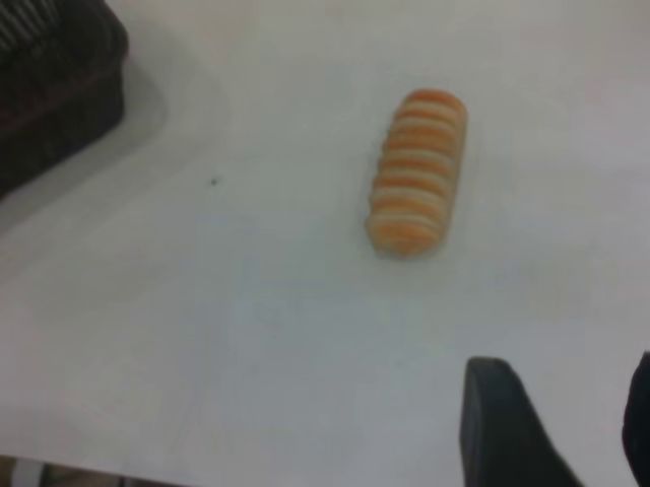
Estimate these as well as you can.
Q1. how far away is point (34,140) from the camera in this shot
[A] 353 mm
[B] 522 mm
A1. B

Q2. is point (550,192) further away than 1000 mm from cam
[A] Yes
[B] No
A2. B

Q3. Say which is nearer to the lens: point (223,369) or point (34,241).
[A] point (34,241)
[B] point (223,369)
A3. B

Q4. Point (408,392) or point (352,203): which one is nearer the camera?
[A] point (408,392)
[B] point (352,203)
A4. A

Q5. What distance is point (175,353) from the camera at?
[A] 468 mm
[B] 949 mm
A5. A

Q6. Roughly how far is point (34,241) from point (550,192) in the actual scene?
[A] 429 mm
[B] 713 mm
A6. A

